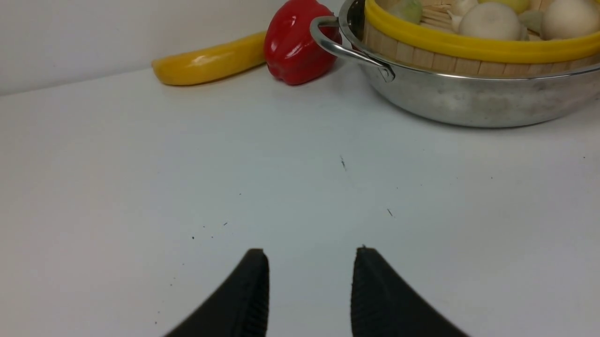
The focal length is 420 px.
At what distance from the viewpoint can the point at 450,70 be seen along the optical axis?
1.082 feet

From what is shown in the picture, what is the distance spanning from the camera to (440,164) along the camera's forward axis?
1.123 feet

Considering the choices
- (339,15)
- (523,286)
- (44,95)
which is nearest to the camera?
(523,286)

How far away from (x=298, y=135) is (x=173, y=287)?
17.8cm

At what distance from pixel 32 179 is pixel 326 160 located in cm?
24.8

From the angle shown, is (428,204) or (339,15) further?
(339,15)

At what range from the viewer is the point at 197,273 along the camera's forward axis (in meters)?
0.273

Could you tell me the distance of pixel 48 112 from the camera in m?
0.444

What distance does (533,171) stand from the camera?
329 mm

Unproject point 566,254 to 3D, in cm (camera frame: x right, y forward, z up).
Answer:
(16.6, 26.7, -5.1)

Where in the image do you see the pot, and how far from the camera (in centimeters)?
(468, 100), 32.6 centimeters

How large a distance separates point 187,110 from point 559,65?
0.327 m

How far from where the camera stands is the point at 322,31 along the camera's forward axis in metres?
0.380

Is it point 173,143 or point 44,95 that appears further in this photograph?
point 44,95

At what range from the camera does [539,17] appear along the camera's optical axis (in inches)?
15.97

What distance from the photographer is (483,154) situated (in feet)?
1.143

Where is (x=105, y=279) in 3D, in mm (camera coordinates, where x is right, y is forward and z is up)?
(-126, 274, -68)

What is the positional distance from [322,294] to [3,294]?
203 millimetres
